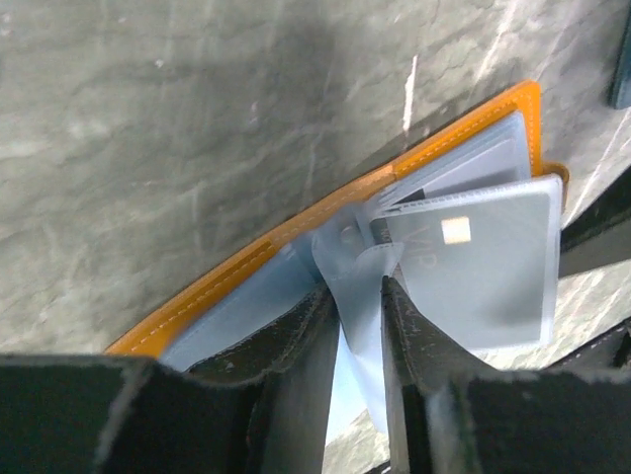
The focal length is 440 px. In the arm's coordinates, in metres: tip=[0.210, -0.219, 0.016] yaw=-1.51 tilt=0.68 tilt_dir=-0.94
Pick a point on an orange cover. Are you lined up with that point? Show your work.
Orange cover: pixel (149, 337)
Going straight down, the gripper lands at: (358, 284)
Error right in the picture: about -0.064 m
Error up in the picture: about 0.003 m
Picture right, in the arm's axes = (cos(yaw), sin(yaw)) = (cos(-1.51), sin(-1.51)) = (0.061, -0.998)
Picture up, in the arm's axes = (-sin(yaw), cos(yaw)) = (0.998, 0.061)
Move = error right * picture right + error up * picture up = -0.064 * (0.061, -0.998) + 0.003 * (0.998, 0.061) = (-0.001, 0.064) m
Target = tip + move = (0.210, -0.219) + (-0.001, 0.064) = (0.209, -0.155) m
Distance to move = sqrt((-0.001)^2 + 0.064^2) = 0.064 m
Lined up (within 0.02 m)? 0.064 >= 0.02, so no
